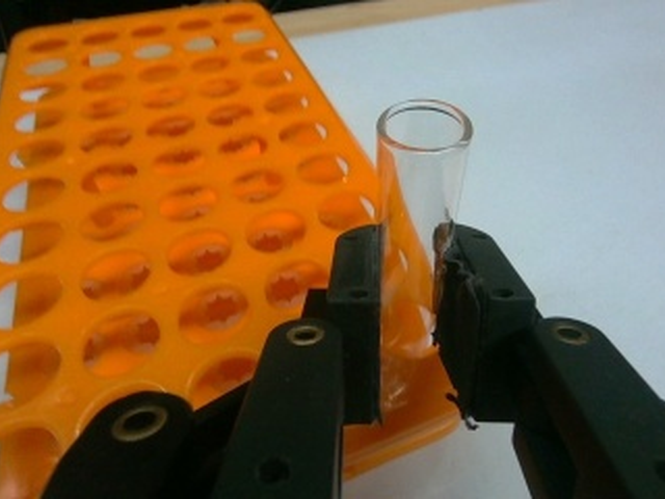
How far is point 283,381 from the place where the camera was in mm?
63

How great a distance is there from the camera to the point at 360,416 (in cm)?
8.7

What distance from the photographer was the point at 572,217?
202 mm

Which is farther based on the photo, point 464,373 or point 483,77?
point 483,77

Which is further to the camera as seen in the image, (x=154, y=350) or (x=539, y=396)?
(x=154, y=350)

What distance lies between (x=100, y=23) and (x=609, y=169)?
0.272 m

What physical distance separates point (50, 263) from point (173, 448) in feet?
0.320

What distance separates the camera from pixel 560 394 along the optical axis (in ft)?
0.194

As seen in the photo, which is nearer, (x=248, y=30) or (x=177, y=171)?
(x=177, y=171)

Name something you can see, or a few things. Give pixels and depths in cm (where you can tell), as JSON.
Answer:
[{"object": "clear glass tube", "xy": [422, 196]}, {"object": "orange rack", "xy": [136, 240], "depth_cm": 13.7}]

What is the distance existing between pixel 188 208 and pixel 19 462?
77 millimetres

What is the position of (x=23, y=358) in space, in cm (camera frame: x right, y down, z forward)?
(-7.4, 2.6, 11.5)

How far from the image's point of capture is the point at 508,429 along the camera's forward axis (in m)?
0.140

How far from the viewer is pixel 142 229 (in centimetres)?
14.0

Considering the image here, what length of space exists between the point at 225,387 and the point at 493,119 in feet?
0.717

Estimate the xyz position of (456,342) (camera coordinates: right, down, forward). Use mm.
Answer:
(24, 18, 85)

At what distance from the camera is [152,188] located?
0.153 meters

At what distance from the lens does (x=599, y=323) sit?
0.537 ft
